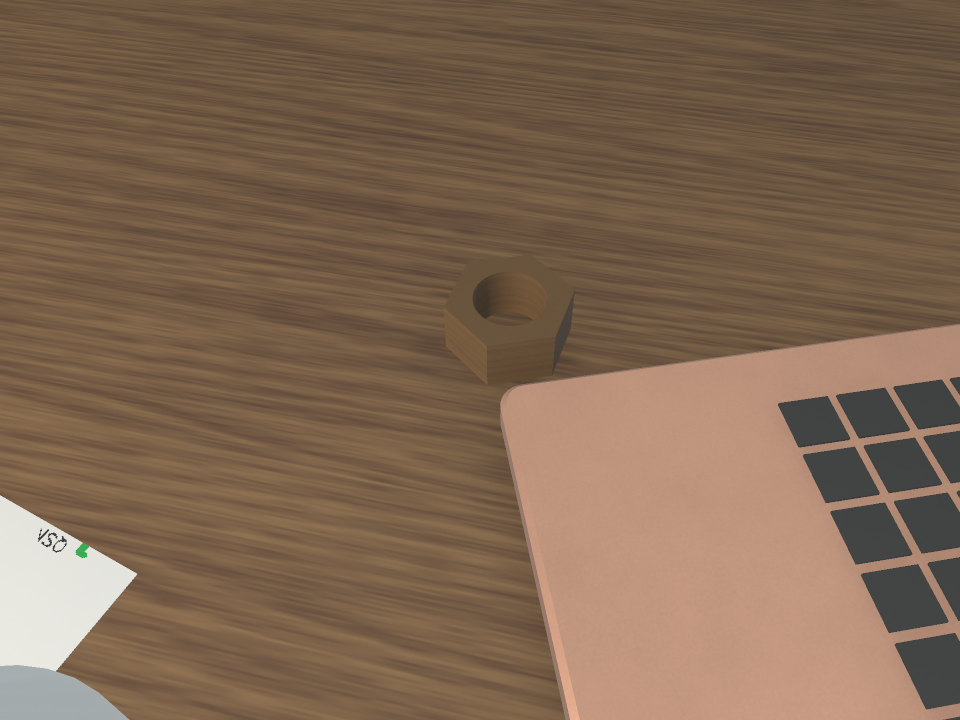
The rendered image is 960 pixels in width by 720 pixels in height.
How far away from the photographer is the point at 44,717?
3.99 inches

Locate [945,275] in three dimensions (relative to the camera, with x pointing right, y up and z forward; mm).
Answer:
(173, 31, 309)

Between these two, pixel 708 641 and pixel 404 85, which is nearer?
pixel 708 641

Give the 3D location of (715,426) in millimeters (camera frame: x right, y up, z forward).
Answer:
(72, -20, 253)

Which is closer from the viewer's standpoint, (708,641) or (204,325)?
(708,641)

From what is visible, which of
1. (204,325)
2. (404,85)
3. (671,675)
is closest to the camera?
(671,675)

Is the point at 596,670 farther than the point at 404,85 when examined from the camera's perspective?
No

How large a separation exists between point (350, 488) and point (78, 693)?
14.3cm

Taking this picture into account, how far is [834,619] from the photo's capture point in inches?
8.44

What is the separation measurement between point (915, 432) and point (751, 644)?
0.294ft

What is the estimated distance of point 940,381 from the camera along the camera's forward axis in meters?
0.262

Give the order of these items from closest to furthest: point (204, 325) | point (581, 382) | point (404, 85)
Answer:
point (581, 382)
point (204, 325)
point (404, 85)

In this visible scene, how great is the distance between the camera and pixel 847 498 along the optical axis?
0.236 meters

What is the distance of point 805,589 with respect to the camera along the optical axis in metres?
0.220

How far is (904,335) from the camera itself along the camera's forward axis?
275mm

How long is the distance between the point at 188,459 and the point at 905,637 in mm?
209

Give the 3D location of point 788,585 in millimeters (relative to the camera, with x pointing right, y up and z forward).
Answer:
(82, -60, 220)

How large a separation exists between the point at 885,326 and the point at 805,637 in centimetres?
13.1

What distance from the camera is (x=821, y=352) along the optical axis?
27.1cm

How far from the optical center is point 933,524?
230 mm

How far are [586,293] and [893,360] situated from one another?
104 mm

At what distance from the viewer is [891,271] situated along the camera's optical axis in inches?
12.23
